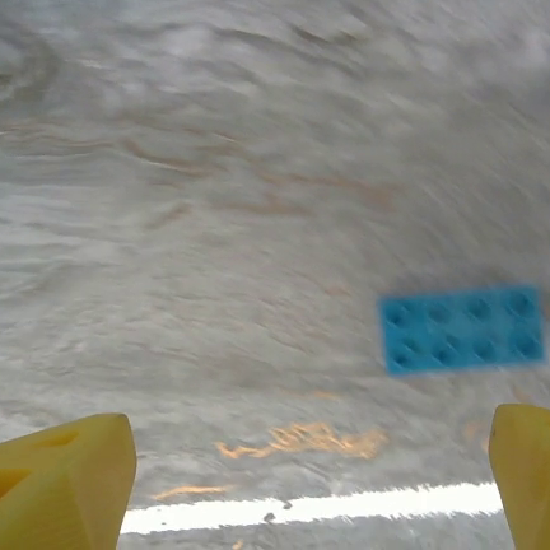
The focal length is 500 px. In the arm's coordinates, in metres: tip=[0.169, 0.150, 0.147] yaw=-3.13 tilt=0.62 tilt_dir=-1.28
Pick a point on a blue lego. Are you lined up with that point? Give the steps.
Blue lego: at (478, 327)
Going straight down, the gripper lands at: (368, 367)
Gap right in the image: about 0.046 m
Gap up in the image: about 0.016 m
Image right, in the arm's axes = (cos(yaw), sin(yaw)) = (cos(-3.13), sin(-3.13)) = (-1.000, -0.012)
Image up, in the arm's axes = (-sin(yaw), cos(yaw)) = (0.012, -1.000)
Move = gap right * image right + gap up * image up = 0.046 * (-1.000, -0.012) + 0.016 * (0.012, -1.000) = (-0.046, -0.017) m
Target = tip + move = (0.169, 0.150) + (-0.046, -0.017) = (0.123, 0.133) m
Distance to move = sqrt((-0.046)^2 + (-0.017)^2) = 0.049 m
Lined up (within 0.02 m)? 0.049 >= 0.02, so no
